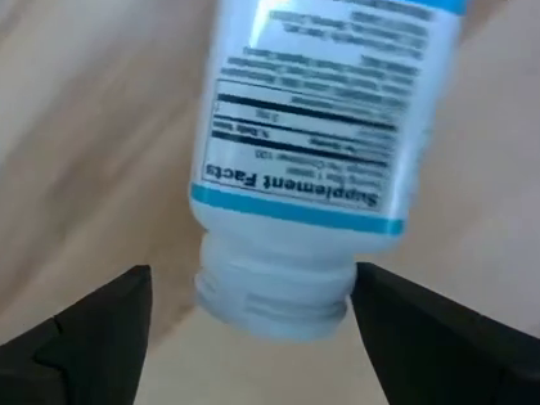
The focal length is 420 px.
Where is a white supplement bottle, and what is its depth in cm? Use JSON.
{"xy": [333, 48], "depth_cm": 7.8}
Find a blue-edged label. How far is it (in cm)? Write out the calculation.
Pixel: (282, 211)
Endpoints: (190, 193), (403, 230)
Apparent size = sqrt((403 - 190)^2 + (230 - 193)^2) = 216 px
Actual size ≈ 4.8 cm
Depth = focal length * actual size / apparent size = 420 * 4.8 / 216 = 9.3 cm
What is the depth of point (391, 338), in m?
0.09
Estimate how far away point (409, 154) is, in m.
0.09
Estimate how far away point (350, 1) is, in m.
0.08
